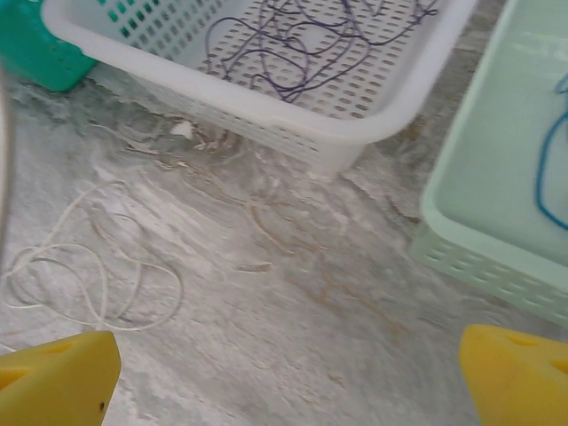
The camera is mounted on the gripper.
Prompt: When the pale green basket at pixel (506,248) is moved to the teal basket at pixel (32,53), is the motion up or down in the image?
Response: up

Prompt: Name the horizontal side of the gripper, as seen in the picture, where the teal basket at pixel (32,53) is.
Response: left

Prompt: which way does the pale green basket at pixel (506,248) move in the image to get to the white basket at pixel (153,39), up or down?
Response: up

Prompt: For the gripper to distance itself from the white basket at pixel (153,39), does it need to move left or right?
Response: right

